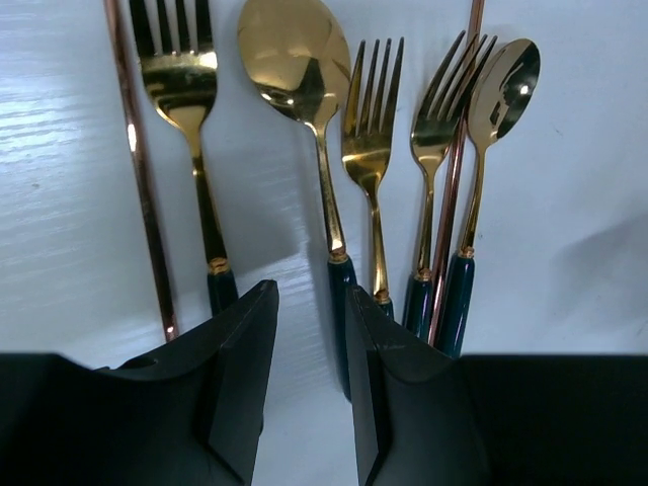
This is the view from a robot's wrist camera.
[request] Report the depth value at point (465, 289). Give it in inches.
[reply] 8.2 in
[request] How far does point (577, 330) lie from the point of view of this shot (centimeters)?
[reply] 28.6 cm
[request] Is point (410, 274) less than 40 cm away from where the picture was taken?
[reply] yes
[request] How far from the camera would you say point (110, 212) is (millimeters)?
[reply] 134 mm
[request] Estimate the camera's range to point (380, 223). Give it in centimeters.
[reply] 17.9 cm
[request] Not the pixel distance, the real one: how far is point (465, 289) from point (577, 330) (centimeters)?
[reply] 14.0 cm
